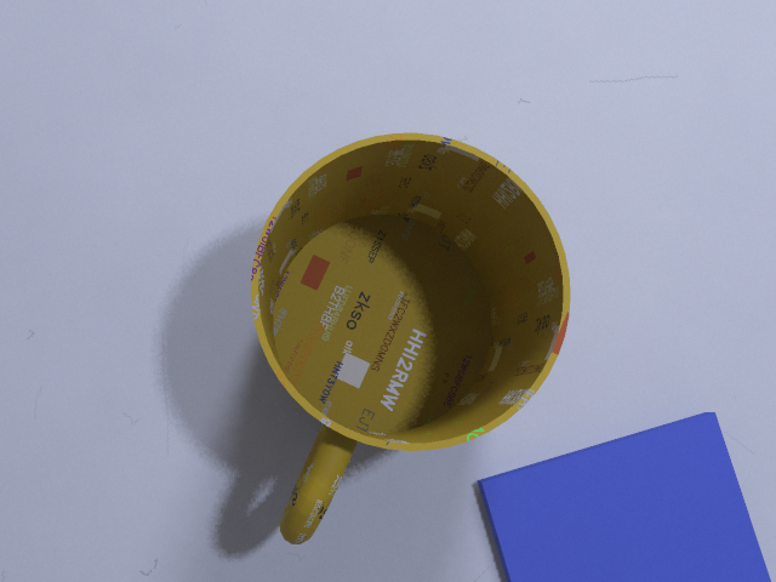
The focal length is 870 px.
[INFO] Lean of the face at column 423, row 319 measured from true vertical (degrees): 90
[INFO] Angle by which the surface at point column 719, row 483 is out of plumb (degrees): 90
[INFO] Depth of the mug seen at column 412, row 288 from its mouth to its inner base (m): 0.091
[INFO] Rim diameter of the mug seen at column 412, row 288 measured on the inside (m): 0.082
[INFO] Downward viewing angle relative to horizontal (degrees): 81
